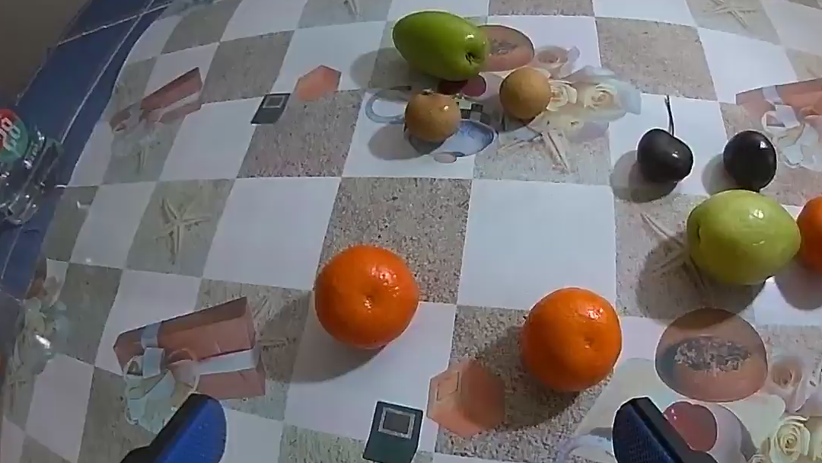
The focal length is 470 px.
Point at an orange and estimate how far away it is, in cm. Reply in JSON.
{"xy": [569, 334], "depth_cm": 14.8}
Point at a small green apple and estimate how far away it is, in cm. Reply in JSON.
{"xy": [739, 234], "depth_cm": 14.5}
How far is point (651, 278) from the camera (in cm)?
18.0
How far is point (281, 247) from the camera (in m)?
0.224
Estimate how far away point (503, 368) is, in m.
0.179
